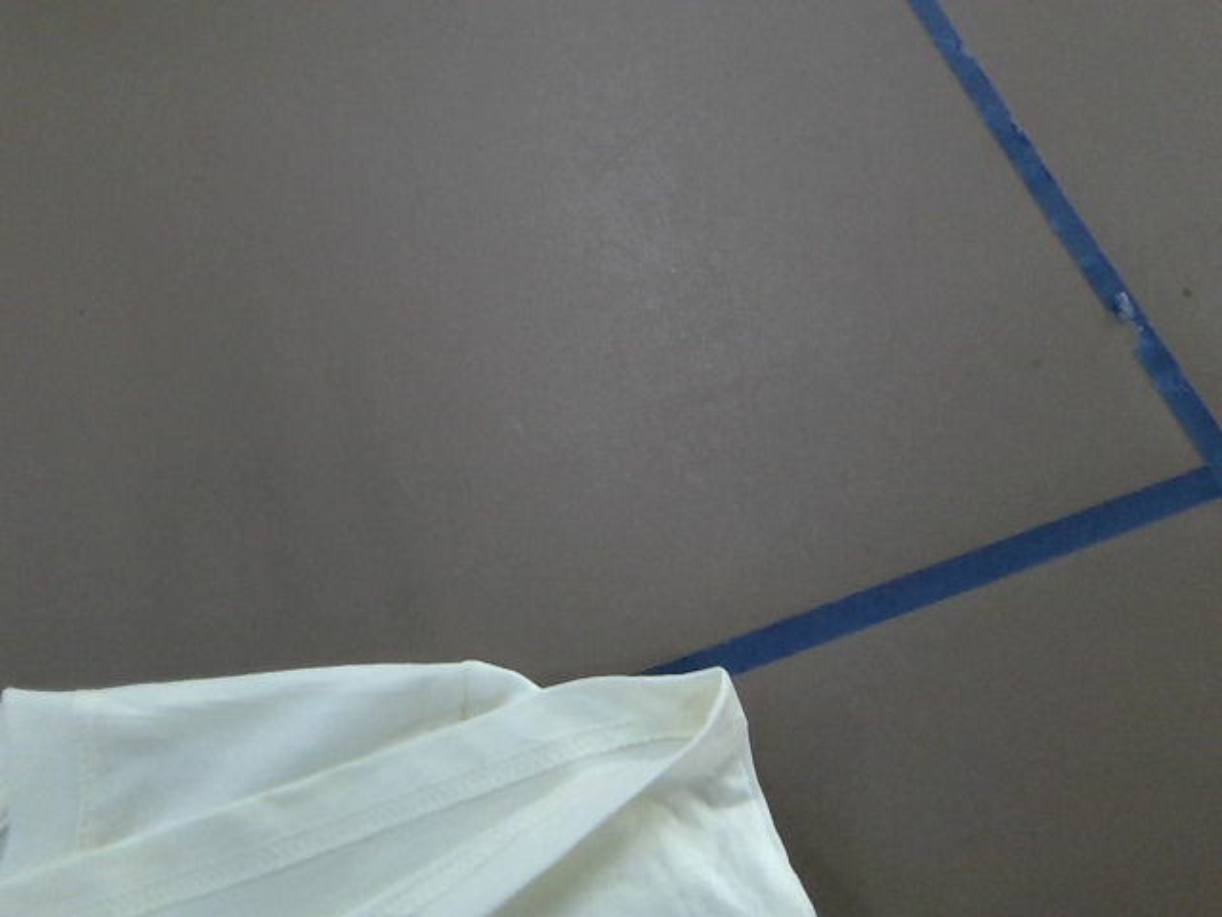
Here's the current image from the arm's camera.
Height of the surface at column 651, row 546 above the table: 0.000 m
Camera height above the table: 0.255 m
